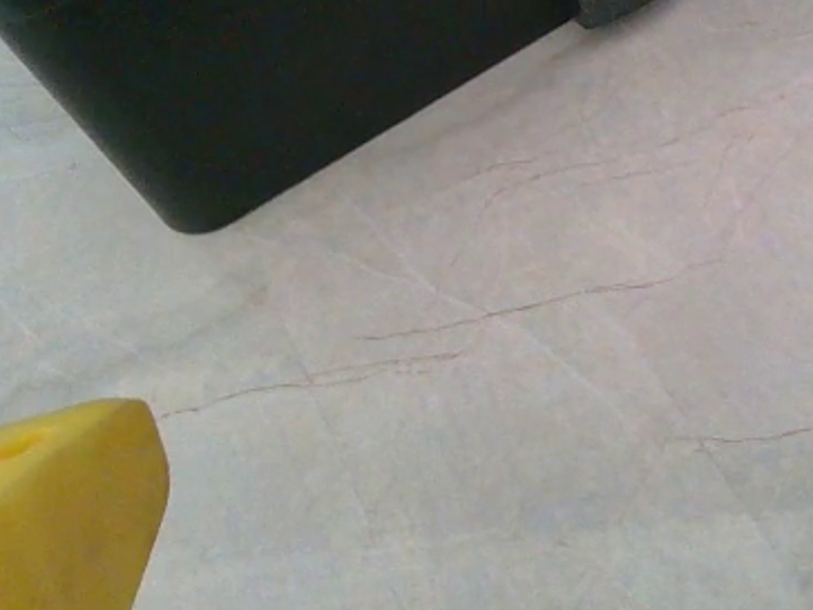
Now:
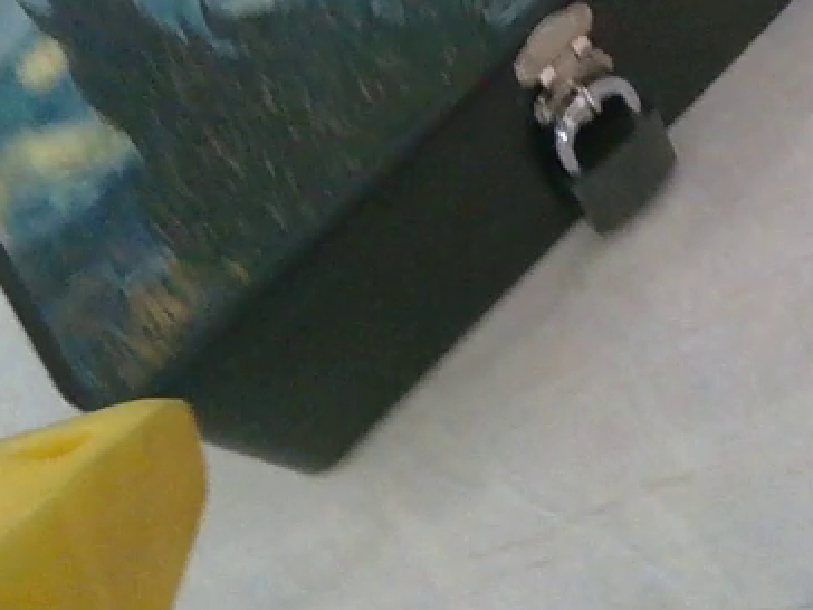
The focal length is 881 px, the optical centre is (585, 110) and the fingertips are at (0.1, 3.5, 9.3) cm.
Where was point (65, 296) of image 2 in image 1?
out of view
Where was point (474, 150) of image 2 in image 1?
out of view
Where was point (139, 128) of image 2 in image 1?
out of view
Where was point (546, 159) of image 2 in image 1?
out of view
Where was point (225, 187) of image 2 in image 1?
out of view
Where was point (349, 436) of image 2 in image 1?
[244, 201]
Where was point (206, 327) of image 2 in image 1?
out of view
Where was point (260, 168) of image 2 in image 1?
out of view
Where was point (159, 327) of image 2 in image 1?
out of view
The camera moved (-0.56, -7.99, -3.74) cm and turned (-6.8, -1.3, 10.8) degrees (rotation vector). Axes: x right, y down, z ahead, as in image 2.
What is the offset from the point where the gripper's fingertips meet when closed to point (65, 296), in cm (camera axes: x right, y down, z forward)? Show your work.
Match in image 1: out of view, so can't triangulate
Estimated depth ≈ 18.4 cm
Right of the camera = (x − centre x) × depth / focal length = (65 − 585) × 18.4 / 881 = -10.9 cm
Down from the camera = (y − centre y) × depth / focal length = (296 − 110) × 18.4 / 881 = 3.9 cm
From the fingertips = (right, down, depth) − fingertips = (-10.9, 3.9, 18.4) − (0.1, 3.5, 9.3) = (-11.0, 0.4, 9.1) cm
Between the fingers? no
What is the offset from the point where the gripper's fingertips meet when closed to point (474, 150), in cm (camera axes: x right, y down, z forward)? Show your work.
Match in image 1: out of view, so can't triangulate
Estimated depth ≈ 20.0 cm
Right of the camera = (x − centre x) × depth / focal length = (474 − 585) × 20.0 / 881 = -2.5 cm
Down from the camera = (y − centre y) × depth / focal length = (150 − 110) × 20.0 / 881 = 0.9 cm
From the fingertips = (right, down, depth) − fingertips = (-2.5, 0.9, 20.0) − (0.1, 3.5, 9.3) = (-2.6, -2.6, 10.7) cm
Between the fingers? no
